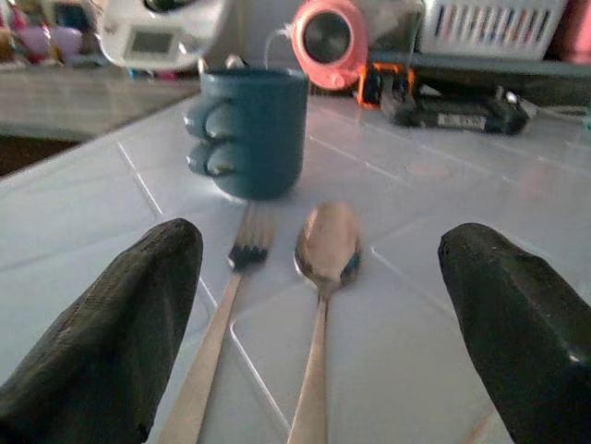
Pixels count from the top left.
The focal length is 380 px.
What depth does the camera see the spot at (566,301) at (mm)?

approx. 63 mm

Tell me the distance from the viewpoint to the spot at (417,413). Use mm.

approx. 141 mm

How far would I have to move to get from the spot at (67,26) to the spot at (562,42) in a straight line (mm)?

approx. 1177 mm

